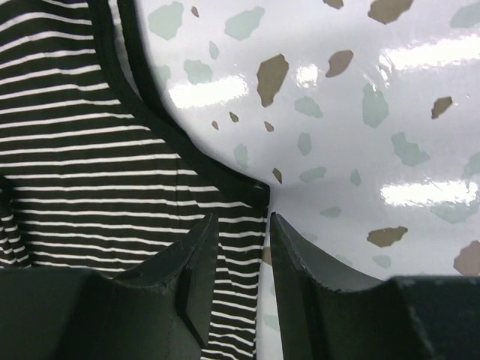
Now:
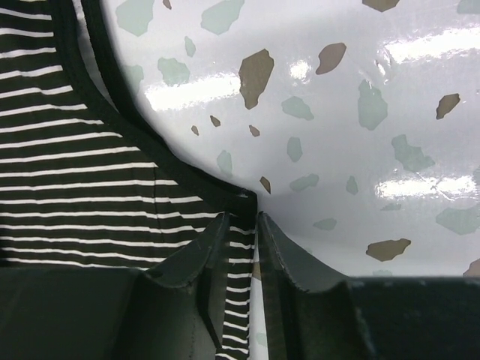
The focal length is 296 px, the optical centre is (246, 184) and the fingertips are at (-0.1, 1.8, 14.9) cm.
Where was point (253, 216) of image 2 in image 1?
[265, 206]
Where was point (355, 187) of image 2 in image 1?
[358, 179]
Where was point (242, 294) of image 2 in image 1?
[251, 278]
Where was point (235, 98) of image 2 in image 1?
[253, 97]
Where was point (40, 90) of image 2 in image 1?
[77, 86]
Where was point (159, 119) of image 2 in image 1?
[183, 115]
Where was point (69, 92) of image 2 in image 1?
[105, 89]
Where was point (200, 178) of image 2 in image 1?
[218, 169]
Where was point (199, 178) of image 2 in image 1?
[218, 169]
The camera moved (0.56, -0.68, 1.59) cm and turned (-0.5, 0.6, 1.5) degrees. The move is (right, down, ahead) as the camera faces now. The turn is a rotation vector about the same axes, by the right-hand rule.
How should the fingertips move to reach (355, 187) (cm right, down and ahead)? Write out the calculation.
Match in image 1: (358, 179)
Lens distortion: small
Corrected for the turn = (358, 179) rotated by (0.5, -0.6, -1.5) degrees = (354, 174)
Parallax in y = 174 − 187 = -13 px
Pixels from centre = 174 − 184 = -10 px
Depth = (focal length × move down − pixels from centre × move ahead) ÷ parallax = (296 × (-0.68) − (-10) × 1.59) ÷ (-13) = (-201.28 − (-15.9)) ÷ (-13) = -185.38 ÷ (-13) = 14.3 cm
Right of the camera = (x − centre x) × depth ÷ focal length = (355 − 246) × 14.3 ÷ 296 = 5.3 cm
Down from the camera = (y − centre y) × depth ÷ focal length = (187 − 184) × 14.3 ÷ 296 = 0.1 cm
Offset = (right, down, depth) − fingertips = (5.3, 0.1, 14.3) − (-0.1, 1.8, 14.9) = (5.4, -1.7, -0.6) cm
If I closed now, would that point be between the fingertips? no
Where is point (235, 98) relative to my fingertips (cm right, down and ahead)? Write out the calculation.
Match in image 1: (253, 97)
Lens distortion: small
Corrected for the turn = (253, 97) rotated by (0.5, -0.6, -1.5) degrees = (248, 94)
Parallax in x = 248 − 235 = 13 px
Pixels from centre = 248 − 246 = 2 px
Depth = (focal length × move right − pixels from centre × move ahead) ÷ parallax = (296 × 0.56 − 2 × 1.59) ÷ 13 = (165.76 − 3.18) ÷ 13 = 162.58 ÷ 13 = 12.5 cm
Right of the camera = (x − centre x) × depth ÷ focal length = (235 − 246) × 12.5 ÷ 296 = -0.5 cm
Down from the camera = (y − centre y) × depth ÷ focal length = (98 − 184) × 12.5 ÷ 296 = -3.6 cm
Offset = (right, down, depth) − fingertips = (-0.5, -3.6, 12.5) − (-0.1, 1.8, 14.9) = (-0.4, -5.4, -2.4) cm
If I closed now, would that point be between the fingertips? no
